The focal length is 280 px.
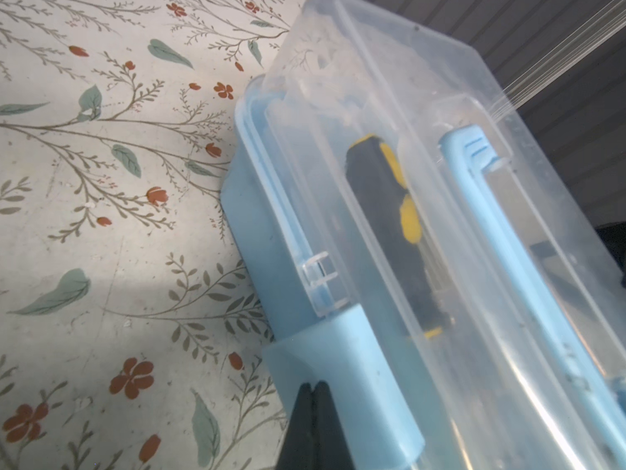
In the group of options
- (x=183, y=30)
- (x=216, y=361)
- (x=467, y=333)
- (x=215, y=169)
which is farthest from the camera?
(x=183, y=30)

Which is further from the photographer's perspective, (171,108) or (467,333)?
(171,108)

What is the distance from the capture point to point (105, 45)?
19.3cm

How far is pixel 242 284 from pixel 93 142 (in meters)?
0.115

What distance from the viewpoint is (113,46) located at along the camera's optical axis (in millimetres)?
195

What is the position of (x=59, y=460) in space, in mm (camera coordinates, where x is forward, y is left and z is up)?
(109, 100, -83)

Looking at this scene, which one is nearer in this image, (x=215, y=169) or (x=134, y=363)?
(x=134, y=363)

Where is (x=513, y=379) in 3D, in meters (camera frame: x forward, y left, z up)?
(0.077, -0.056, -0.038)

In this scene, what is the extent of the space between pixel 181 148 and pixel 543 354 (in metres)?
0.210

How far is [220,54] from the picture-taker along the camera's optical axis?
246 millimetres

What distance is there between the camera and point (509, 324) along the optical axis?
3.20 inches

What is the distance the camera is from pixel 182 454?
12.8 cm

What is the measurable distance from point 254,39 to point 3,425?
12.16 inches

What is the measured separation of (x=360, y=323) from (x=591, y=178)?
2.312 feet

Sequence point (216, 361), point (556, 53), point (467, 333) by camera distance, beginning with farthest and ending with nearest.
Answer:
point (556, 53), point (216, 361), point (467, 333)

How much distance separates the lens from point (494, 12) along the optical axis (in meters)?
0.501

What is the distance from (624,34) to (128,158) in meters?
0.826

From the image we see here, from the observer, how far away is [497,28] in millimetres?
527

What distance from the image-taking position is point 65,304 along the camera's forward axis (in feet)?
0.422

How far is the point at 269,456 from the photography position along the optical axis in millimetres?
145

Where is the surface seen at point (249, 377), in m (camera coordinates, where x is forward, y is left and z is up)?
(0.155, 0.036, -0.074)

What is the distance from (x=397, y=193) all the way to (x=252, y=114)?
0.252 feet

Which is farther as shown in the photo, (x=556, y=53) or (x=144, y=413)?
(x=556, y=53)
